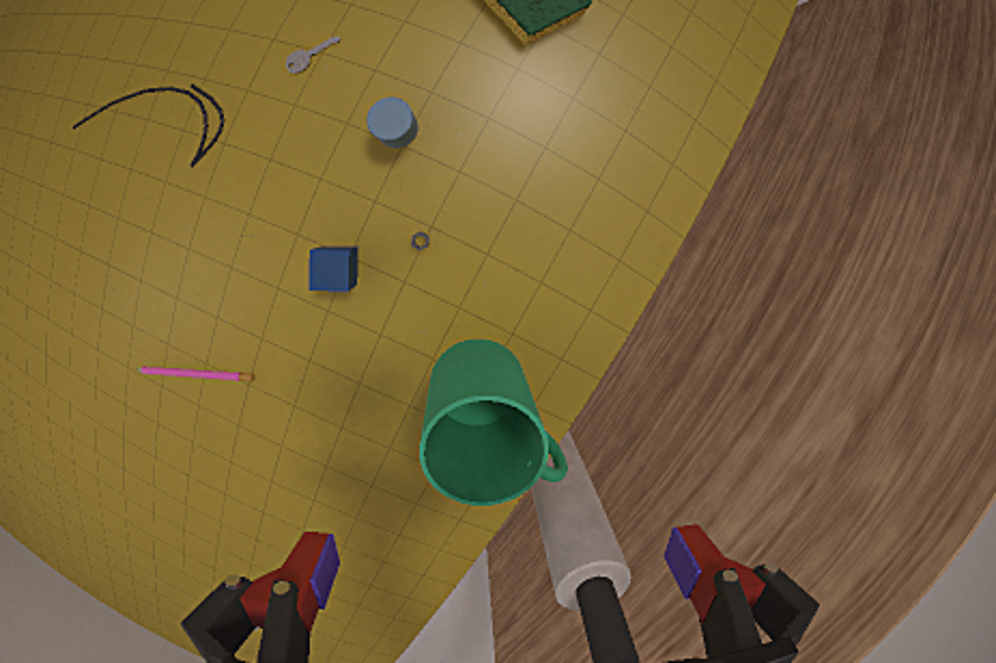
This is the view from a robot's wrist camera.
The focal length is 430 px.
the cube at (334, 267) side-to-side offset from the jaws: left 11 cm
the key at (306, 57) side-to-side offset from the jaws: left 14 cm
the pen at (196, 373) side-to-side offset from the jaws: left 26 cm
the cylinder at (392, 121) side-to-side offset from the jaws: left 6 cm
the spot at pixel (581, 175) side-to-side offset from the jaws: right 7 cm
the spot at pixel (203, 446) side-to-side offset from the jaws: left 28 cm
